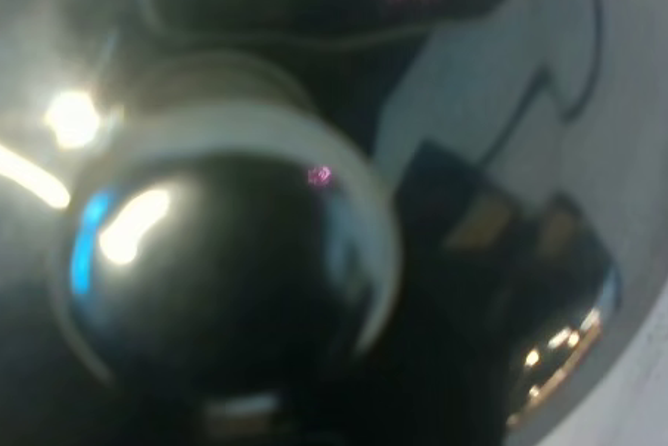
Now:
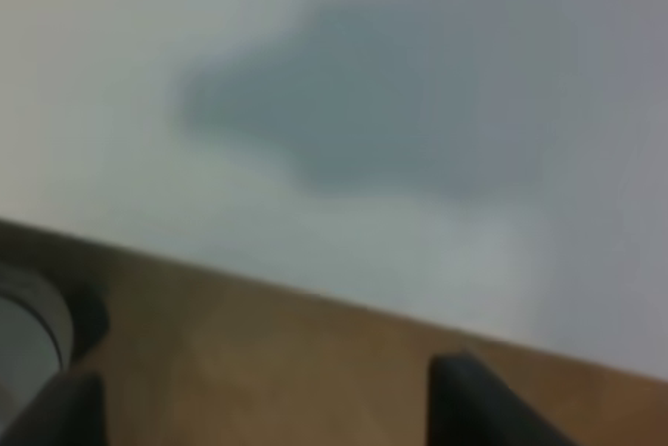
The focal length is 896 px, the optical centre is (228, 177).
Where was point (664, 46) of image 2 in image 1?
out of view
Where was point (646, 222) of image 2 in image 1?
out of view
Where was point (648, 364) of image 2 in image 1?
out of view
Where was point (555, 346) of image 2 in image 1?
out of view
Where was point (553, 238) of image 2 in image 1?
out of view
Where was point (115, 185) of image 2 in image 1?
out of view
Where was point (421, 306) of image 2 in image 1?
out of view
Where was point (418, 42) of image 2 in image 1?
out of view
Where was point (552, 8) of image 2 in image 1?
out of view
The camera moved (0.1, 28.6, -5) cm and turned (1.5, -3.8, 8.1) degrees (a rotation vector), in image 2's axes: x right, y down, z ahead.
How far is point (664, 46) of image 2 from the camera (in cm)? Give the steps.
Same point in image 1: out of view, so can't triangulate
Depth: about 30.3 cm
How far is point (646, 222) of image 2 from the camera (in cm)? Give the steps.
Same point in image 1: out of view, so can't triangulate
Depth: about 31.2 cm
